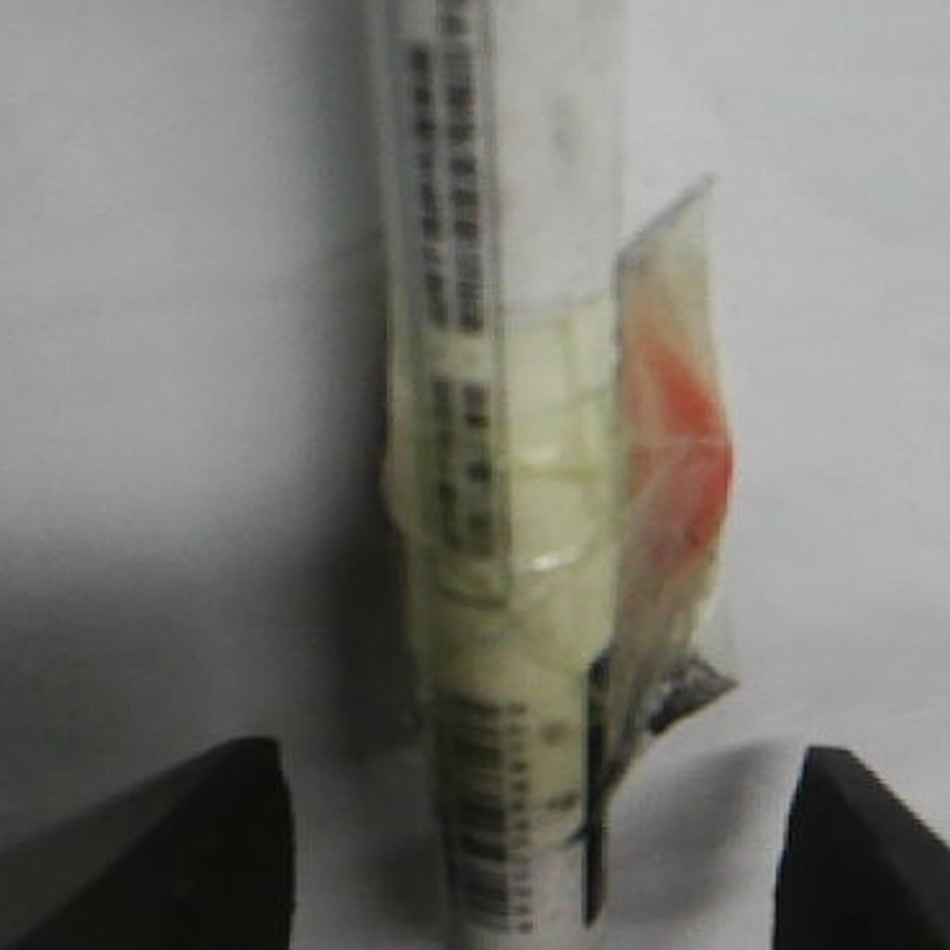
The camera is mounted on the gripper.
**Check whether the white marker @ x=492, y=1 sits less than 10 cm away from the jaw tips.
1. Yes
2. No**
1

